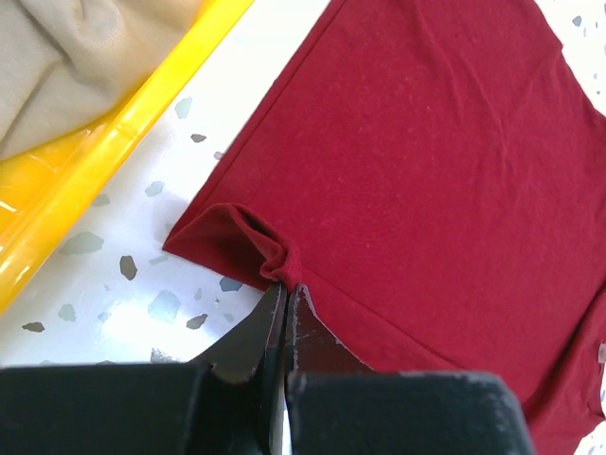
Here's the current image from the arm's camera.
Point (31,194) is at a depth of 17.5cm.
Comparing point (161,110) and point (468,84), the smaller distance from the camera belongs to point (161,110).
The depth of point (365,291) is 28.8cm.
